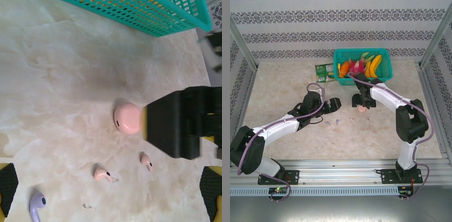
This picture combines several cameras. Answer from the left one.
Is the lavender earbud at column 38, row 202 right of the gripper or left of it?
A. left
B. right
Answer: A
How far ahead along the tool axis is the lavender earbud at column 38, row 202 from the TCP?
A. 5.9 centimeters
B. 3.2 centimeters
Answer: A
